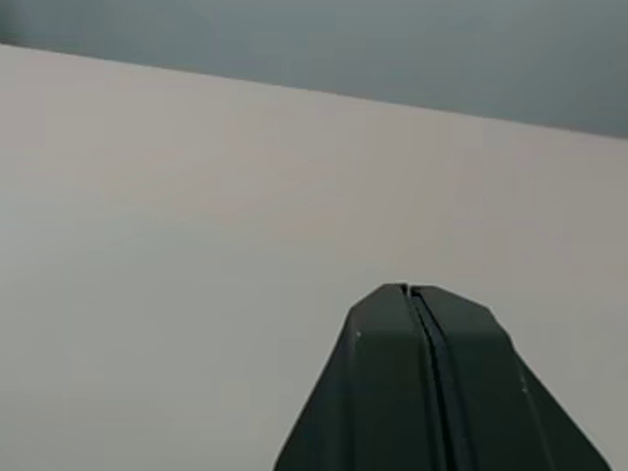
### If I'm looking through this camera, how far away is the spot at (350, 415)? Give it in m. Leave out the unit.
0.065

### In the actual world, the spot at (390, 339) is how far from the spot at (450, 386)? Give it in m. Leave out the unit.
0.008

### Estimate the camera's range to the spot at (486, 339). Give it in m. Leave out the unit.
0.075

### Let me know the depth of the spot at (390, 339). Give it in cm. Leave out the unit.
7.4

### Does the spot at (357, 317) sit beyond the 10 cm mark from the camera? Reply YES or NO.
NO.

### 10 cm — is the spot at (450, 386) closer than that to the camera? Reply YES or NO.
YES.

